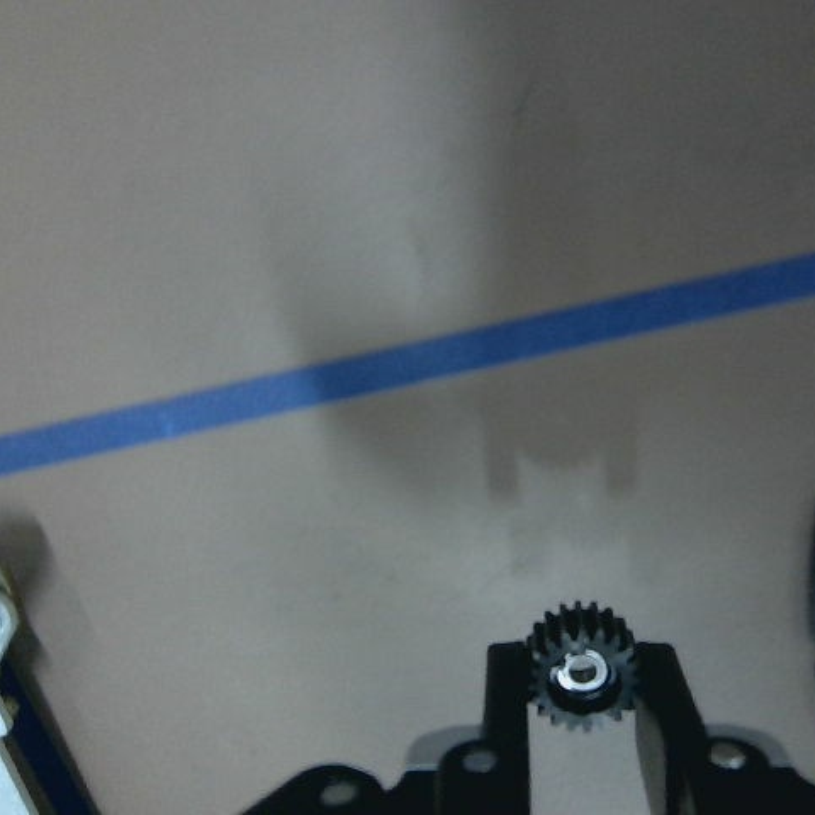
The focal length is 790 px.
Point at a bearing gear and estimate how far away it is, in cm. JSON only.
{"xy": [584, 646], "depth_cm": 14.5}
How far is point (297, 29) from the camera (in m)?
0.16
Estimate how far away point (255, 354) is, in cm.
18.0
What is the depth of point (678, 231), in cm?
17.2
